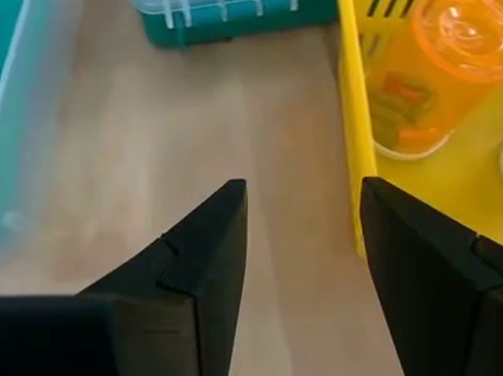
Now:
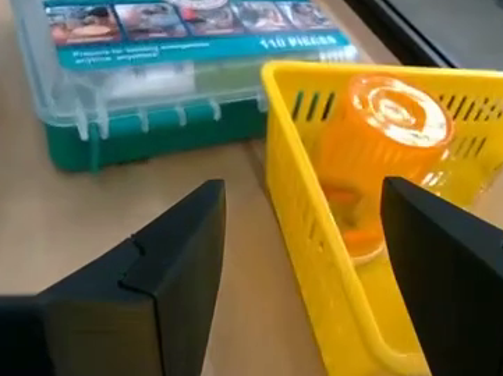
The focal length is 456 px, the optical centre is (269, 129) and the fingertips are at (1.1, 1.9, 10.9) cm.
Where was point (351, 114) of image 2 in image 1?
[416, 30]
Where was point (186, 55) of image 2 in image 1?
out of view
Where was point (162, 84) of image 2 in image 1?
out of view
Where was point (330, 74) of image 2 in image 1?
out of view
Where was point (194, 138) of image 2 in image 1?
[273, 22]
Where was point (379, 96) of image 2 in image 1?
[452, 12]
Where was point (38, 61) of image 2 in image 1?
out of view
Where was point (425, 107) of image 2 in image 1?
out of view
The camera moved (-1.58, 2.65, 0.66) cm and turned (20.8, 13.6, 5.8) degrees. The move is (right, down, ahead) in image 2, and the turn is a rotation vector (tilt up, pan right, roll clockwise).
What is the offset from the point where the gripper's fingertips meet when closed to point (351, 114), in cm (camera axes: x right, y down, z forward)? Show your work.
Same point in image 1: (416, 30)
Lens distortion: small
With the camera's turn undone = (416, 30) rotated by (-20.8, -13.6, -5.8) degrees = (299, 191)
Shift in y = 191 - 114 = 77 px
Pixels from centre = 191 - 129 = 62 px
Depth = (focal length × move down - pixels from centre × move ahead) / shift = (456 × 2.65 - 62 × 0.66) / 77 = (1208.4 - 40.92) / 77 = 1167.48 / 77 = 15.2 cm
Right of the camera = (x - centre x) × depth / focal length = (351 - 269) × 15.2 / 456 = 2.7 cm
Down from the camera = (y - centre y) × depth / focal length = (114 - 129) × 15.2 / 456 = -0.5 cm
Offset = (right, down, depth) - fingertips = (2.7, -0.5, 15.2) - (1.1, 1.9, 10.9) = (1.6, -2.4, 4.3) cm
Between the fingers? no
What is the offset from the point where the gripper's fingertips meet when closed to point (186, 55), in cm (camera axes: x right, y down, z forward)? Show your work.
Same point in image 1: out of view, so can't triangulate
Depth ≈ 18.1 cm
Right of the camera = (x - centre x) × depth / focal length = (186 - 269) × 18.1 / 456 = -3.3 cm
Down from the camera = (y - centre y) × depth / focal length = (55 - 129) × 18.1 / 456 = -2.9 cm
Offset = (right, down, depth) - fingertips = (-3.3, -2.9, 18.1) - (1.1, 1.9, 10.9) = (-4.4, -4.8, 7.2) cm
Between the fingers? no
